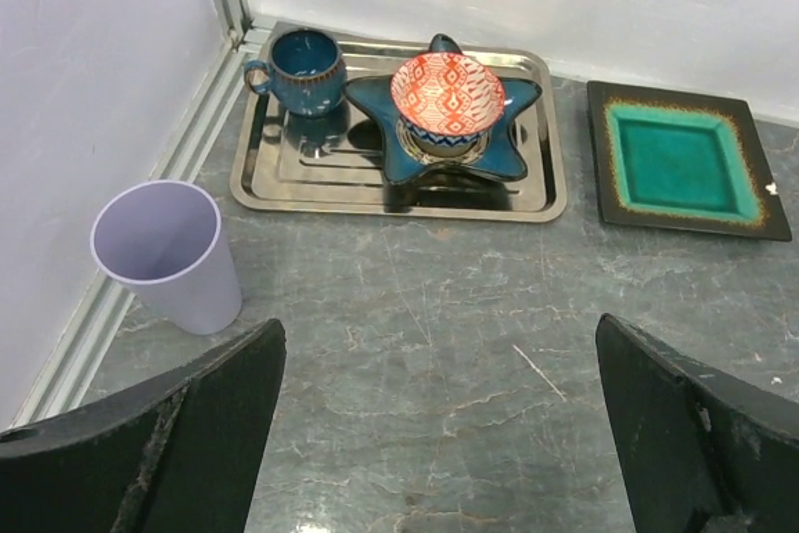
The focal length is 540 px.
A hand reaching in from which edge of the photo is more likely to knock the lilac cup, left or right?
left
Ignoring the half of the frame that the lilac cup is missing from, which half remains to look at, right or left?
left
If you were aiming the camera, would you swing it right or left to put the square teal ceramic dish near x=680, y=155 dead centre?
right
